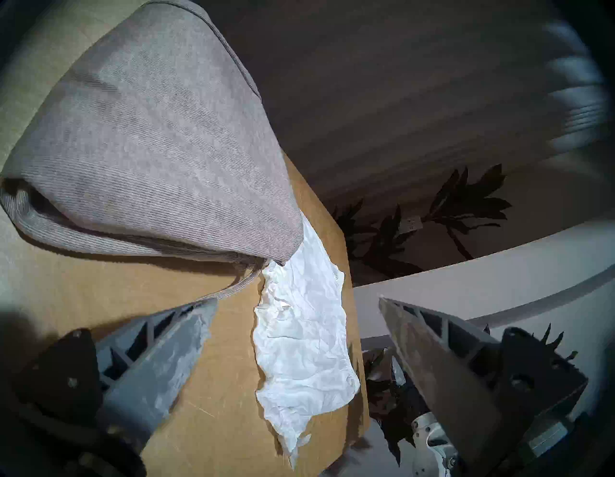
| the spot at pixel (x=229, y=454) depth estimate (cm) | 18.1 |
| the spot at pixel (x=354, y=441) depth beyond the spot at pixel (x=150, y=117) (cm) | 29.4 |
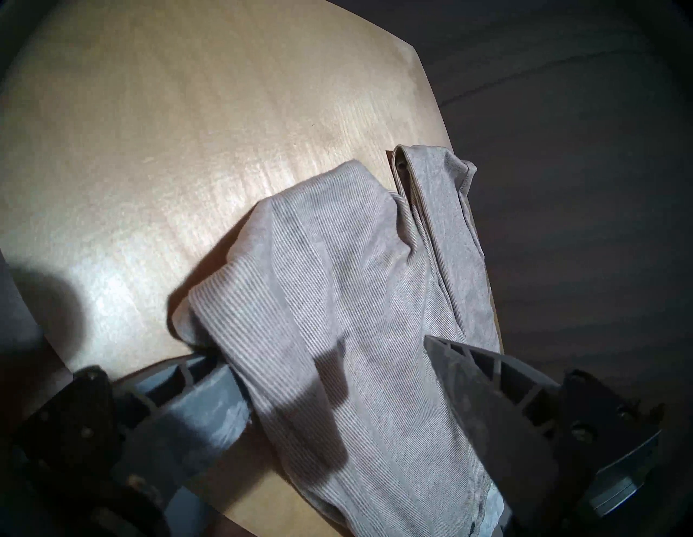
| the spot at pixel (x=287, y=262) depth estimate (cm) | 11.5 |
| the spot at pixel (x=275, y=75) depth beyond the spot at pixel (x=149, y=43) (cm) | 5.8 |
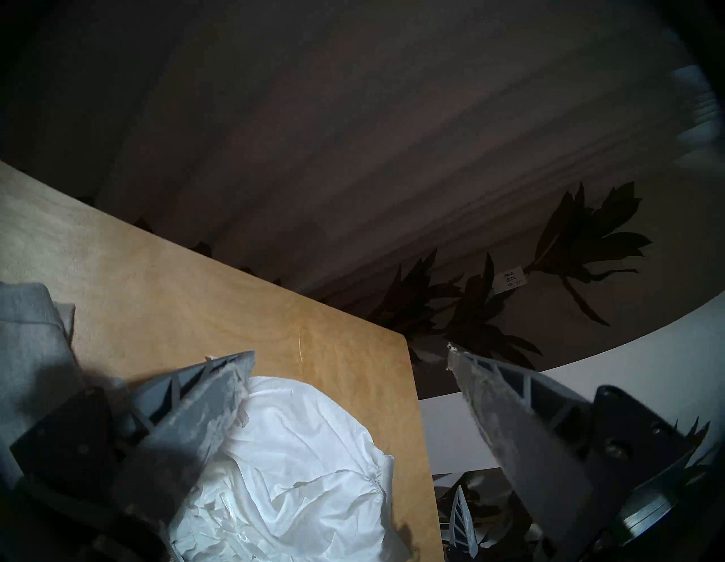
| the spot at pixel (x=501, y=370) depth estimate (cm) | 8.3 |
